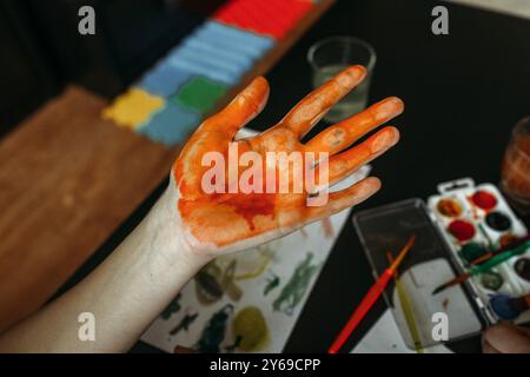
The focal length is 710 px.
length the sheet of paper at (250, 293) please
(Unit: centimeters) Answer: Approx. 27.5 centimeters
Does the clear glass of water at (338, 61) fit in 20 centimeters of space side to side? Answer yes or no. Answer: Yes
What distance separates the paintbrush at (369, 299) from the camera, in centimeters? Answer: Approx. 69.3 centimeters
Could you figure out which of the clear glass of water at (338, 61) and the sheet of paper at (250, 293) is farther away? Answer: The clear glass of water
